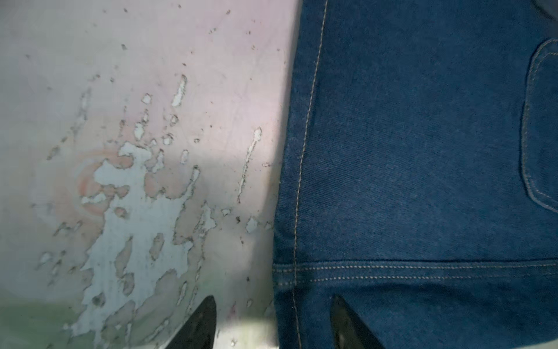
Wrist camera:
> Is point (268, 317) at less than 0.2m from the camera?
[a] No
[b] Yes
b
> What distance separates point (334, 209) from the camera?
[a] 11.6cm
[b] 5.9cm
a
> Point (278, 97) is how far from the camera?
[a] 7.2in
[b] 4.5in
b
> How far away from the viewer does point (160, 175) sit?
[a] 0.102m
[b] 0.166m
a
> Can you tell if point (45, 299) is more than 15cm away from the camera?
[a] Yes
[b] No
b
